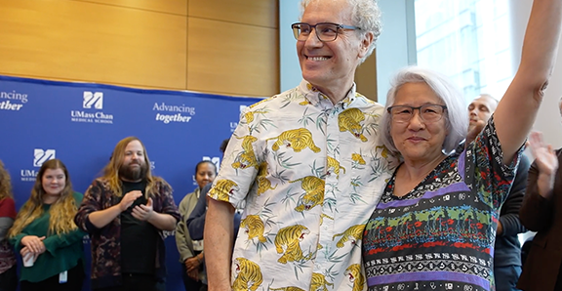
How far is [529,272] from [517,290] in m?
0.17

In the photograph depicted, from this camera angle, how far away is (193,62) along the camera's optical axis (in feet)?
18.0

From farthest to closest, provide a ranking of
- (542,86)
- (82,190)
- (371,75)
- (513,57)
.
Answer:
(82,190), (371,75), (513,57), (542,86)

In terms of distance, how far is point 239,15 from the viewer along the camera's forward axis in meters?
5.77

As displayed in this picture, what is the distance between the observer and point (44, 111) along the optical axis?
180 inches

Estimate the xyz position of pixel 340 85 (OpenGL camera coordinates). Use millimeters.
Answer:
(171, 174, -1556)

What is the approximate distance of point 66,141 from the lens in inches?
182

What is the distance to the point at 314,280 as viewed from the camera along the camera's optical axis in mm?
1360

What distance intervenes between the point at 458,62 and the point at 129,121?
2.84 m

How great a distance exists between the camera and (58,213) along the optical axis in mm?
4016

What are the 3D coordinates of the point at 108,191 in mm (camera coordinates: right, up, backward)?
(-1175, -316, -3695)

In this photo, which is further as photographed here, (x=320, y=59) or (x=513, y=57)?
(x=513, y=57)

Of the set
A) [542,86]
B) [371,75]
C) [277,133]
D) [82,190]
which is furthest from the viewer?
[82,190]

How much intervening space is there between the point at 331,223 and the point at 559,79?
1927 millimetres

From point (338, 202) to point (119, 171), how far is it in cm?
272

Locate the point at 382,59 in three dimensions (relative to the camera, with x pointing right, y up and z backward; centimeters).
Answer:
(71, 60, -373)

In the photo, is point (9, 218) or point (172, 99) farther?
point (172, 99)

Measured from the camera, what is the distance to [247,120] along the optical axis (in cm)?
152

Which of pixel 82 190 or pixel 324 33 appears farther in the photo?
pixel 82 190

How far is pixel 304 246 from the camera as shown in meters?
1.39

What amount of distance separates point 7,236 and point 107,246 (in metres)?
0.99

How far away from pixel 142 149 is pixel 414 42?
2112 millimetres

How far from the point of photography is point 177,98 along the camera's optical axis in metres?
4.97
